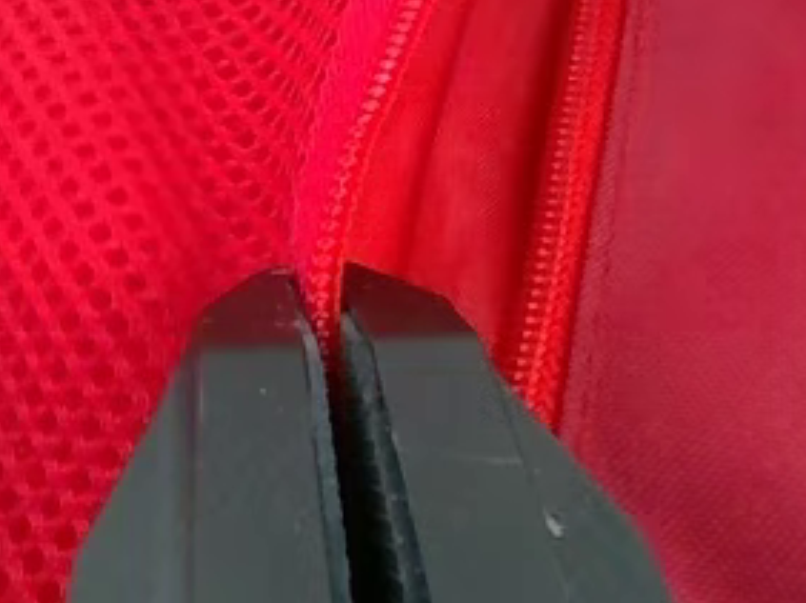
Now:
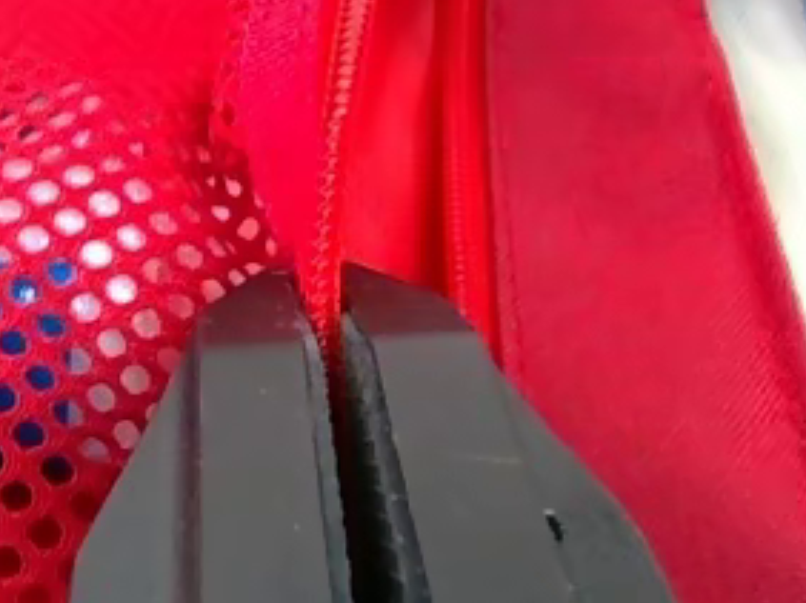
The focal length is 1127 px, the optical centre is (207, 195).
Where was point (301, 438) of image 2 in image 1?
on the gripper
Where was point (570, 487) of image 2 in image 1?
on the gripper
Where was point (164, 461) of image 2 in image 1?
on the gripper
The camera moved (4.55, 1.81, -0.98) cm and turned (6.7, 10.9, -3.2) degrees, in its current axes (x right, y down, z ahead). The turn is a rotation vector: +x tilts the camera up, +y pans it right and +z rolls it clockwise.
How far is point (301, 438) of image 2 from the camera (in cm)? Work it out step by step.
Match in image 1: it moves with the camera, so can't triangulate
Estimated depth ≈ 6.8 cm
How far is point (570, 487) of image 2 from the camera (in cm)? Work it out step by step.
Match in image 1: it moves with the camera, so can't triangulate
Estimated depth ≈ 6.5 cm
